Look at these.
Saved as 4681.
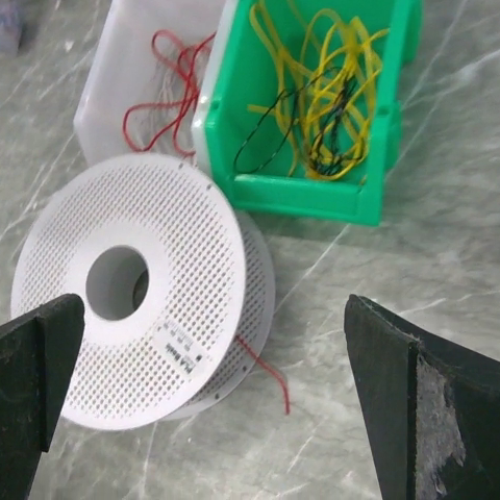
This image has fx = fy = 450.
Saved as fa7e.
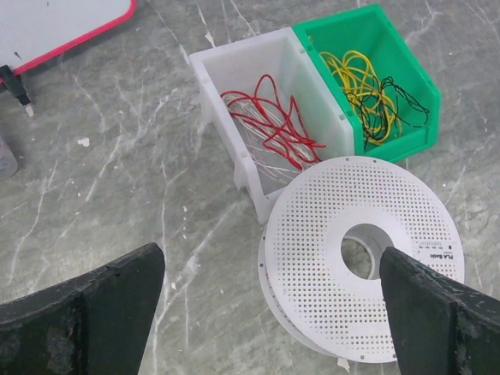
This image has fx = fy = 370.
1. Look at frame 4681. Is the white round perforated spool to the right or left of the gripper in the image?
Left
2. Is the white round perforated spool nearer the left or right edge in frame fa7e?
Right
